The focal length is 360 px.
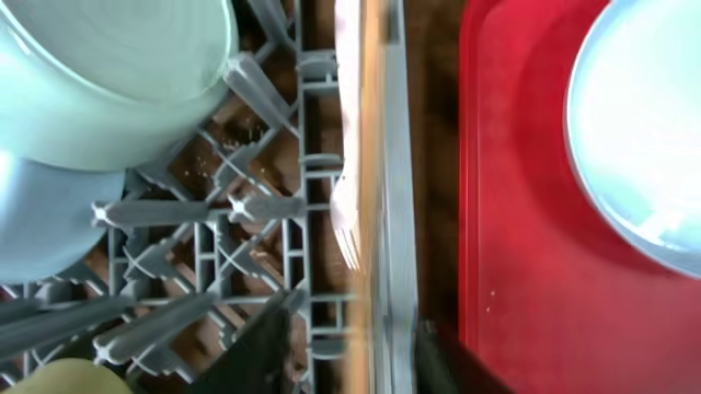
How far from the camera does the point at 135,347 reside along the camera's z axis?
0.138 m

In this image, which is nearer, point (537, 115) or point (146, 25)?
point (146, 25)

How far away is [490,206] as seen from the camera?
8.49 inches

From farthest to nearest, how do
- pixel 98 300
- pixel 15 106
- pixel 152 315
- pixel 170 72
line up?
pixel 98 300 > pixel 152 315 > pixel 170 72 > pixel 15 106

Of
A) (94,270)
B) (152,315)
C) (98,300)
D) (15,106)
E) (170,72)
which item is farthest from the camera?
(94,270)

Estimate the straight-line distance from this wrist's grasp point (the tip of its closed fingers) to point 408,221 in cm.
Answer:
4.1

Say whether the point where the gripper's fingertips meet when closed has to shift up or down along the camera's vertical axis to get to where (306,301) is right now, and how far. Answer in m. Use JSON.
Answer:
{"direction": "down", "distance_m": 0.025}

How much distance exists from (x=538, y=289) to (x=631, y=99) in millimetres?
128

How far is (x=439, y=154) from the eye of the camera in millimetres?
217

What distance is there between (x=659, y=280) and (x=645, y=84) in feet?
0.388

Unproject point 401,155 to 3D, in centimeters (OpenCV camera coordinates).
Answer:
(1.7, -1.4, 12.1)

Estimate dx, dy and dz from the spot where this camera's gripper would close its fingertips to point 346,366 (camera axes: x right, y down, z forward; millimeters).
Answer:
(-2, 68, 119)

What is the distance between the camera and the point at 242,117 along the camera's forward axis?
220 millimetres

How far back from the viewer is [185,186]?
0.219m

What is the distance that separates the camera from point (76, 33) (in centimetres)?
11.0

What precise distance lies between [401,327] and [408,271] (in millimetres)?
18

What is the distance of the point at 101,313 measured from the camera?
189 mm

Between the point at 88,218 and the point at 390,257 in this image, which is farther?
the point at 88,218

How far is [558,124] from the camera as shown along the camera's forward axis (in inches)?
8.52

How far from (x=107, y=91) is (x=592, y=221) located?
25.1 cm

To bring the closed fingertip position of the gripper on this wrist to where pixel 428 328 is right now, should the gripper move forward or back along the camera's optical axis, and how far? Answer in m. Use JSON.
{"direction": "back", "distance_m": 0.018}

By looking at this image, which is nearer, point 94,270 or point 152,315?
point 152,315

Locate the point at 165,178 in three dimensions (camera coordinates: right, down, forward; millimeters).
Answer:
(-108, -11, 207)

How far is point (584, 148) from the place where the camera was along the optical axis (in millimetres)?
212

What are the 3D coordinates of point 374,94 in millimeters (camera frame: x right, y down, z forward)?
(8, -35, 122)

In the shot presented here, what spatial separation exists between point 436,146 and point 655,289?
0.514 feet

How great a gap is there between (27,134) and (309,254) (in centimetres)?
13.4
